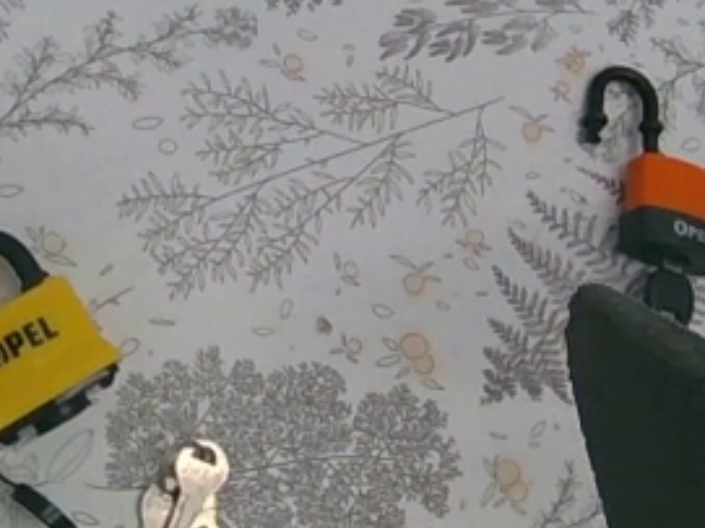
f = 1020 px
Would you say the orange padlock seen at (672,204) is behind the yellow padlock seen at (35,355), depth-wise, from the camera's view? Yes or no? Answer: Yes
